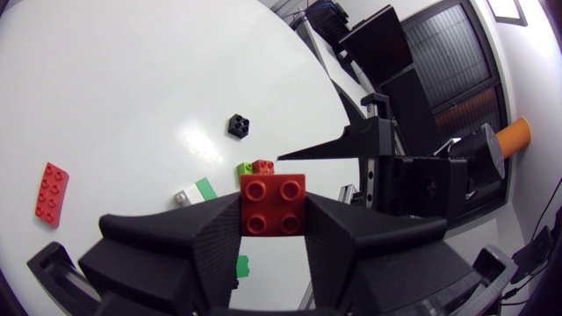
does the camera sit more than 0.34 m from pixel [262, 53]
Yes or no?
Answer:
yes
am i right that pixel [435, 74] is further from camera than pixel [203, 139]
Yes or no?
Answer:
yes
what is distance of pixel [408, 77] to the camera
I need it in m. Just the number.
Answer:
1.366
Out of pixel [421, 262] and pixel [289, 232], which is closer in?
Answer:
pixel [421, 262]
